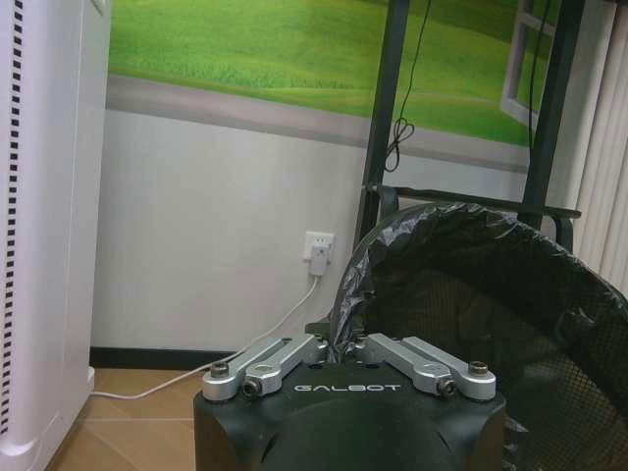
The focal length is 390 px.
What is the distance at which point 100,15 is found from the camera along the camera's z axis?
66.0 centimetres

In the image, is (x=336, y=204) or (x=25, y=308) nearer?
(x=25, y=308)

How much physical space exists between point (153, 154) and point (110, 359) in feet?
1.870

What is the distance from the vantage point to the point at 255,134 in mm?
1050

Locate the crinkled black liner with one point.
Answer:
(378, 256)

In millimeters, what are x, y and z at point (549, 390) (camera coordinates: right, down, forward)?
(164, 104, 268)

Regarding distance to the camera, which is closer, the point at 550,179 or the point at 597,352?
the point at 597,352

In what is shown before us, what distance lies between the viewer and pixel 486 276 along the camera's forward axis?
0.284 m

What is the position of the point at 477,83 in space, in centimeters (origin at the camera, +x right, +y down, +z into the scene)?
(49.1, -48.0, 116.2)

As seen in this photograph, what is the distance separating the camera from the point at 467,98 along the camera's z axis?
1.163 metres

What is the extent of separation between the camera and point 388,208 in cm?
88.1

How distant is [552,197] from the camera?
3.934 feet

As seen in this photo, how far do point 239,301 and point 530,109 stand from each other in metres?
1.068

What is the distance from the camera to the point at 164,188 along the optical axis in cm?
102.3

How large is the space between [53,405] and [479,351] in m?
0.677

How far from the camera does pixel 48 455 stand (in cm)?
63.1

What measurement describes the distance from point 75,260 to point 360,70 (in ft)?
2.815

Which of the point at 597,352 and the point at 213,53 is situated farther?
the point at 213,53
